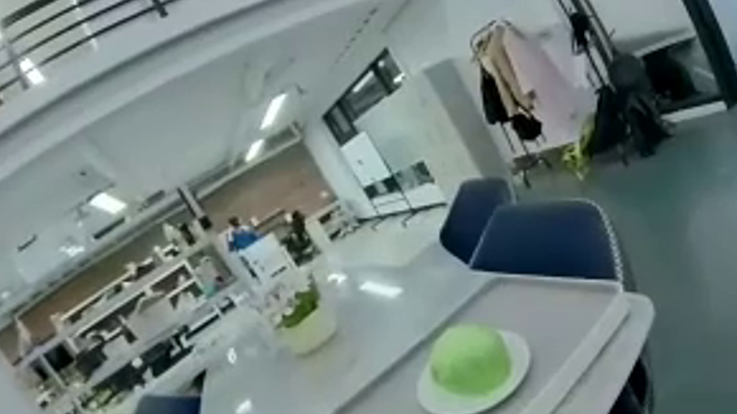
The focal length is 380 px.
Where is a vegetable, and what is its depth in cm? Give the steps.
Position in the image: (473, 359)
Edges: (430, 359), (512, 359)
Size in the image = 512 - 430 = 82 px
Physical size: about 9.9 cm
Depth = focal length * physical size / size in the image = 380 * 9.9 / 82 = 45.9 cm
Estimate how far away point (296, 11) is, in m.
3.13
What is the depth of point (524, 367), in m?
0.41
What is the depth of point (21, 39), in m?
2.50
